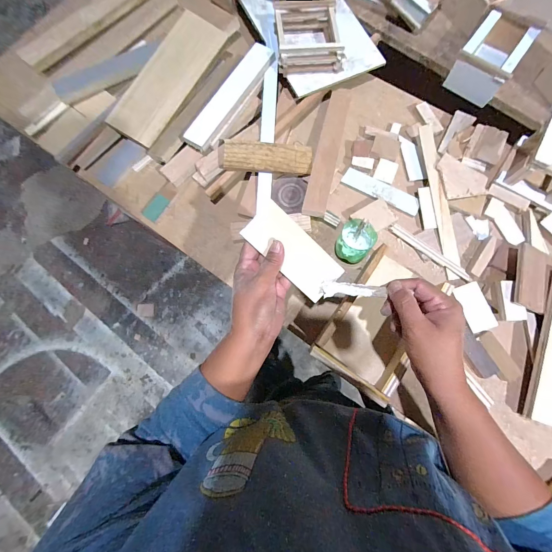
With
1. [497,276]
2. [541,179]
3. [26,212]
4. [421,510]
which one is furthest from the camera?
[26,212]

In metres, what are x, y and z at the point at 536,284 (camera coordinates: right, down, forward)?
(0.412, 0.013, 0.415)

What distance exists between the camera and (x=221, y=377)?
0.299 metres

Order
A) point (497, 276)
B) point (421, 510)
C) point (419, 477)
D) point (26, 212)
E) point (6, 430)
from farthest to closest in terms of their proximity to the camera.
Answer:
1. point (26, 212)
2. point (6, 430)
3. point (497, 276)
4. point (419, 477)
5. point (421, 510)

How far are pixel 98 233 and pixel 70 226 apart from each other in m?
0.128

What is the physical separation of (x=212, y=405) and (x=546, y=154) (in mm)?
601

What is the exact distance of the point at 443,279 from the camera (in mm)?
456

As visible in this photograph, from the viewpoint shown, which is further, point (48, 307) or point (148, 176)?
point (48, 307)

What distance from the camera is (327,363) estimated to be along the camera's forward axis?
39.5 cm

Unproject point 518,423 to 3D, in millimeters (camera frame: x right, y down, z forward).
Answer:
(374, 228, 405)

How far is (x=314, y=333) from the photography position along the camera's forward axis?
0.455 meters

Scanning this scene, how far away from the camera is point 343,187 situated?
1.670ft

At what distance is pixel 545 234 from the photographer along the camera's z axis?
45.1cm

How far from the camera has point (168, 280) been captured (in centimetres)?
125.0

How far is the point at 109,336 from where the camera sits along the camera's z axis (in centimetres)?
119.7

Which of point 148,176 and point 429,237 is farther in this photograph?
point 148,176

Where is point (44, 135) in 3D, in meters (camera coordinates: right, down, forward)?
(-0.439, -0.267, 0.520)

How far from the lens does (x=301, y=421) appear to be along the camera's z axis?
0.315 metres

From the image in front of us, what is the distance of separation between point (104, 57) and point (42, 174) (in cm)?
104.8

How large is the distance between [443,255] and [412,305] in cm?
24.8

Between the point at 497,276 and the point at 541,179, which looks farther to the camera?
the point at 541,179

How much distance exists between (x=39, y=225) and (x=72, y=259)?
0.735ft

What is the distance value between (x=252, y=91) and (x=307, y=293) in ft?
1.372
